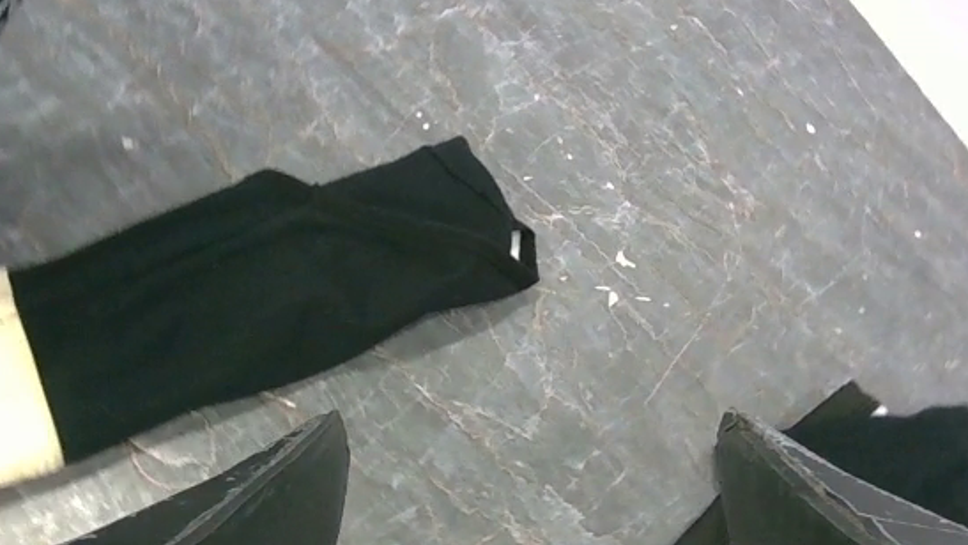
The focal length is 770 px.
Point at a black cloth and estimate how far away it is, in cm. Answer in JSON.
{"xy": [243, 291], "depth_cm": 26.9}
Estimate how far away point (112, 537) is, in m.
0.087
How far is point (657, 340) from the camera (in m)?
0.372
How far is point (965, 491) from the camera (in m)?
0.355
